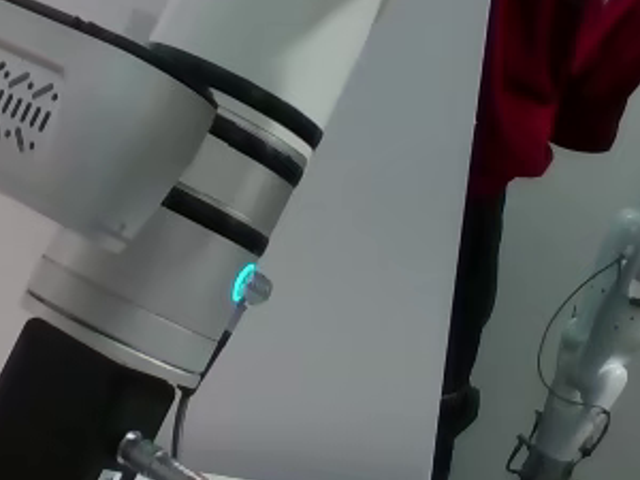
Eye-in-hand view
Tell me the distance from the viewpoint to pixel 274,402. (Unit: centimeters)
81.1 centimeters
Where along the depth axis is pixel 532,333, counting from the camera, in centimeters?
248.3 centimeters
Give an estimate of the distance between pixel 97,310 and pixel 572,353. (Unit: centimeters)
172.4 centimeters
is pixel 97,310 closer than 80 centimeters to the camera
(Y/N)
Y
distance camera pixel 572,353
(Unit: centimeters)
199.0 centimeters
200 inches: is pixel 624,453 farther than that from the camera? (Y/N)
N
